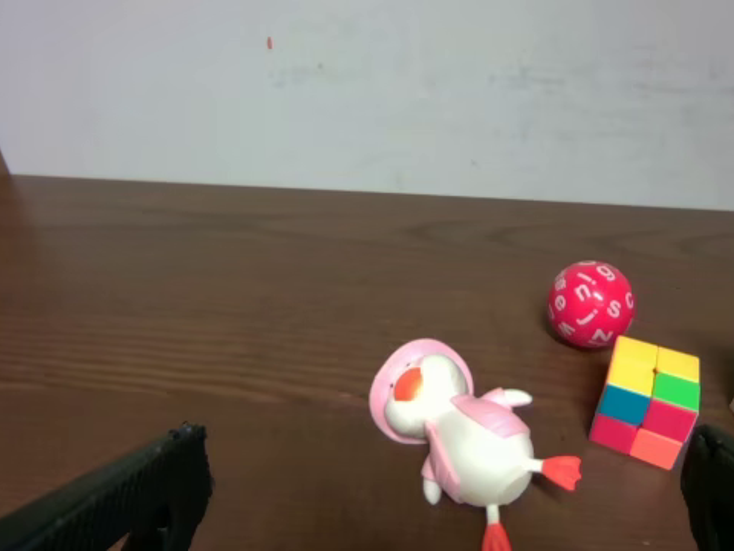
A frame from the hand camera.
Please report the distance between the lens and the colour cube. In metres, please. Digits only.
0.278
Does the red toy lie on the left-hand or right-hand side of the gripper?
right
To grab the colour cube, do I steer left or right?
right
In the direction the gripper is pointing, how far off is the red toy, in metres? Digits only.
0.232
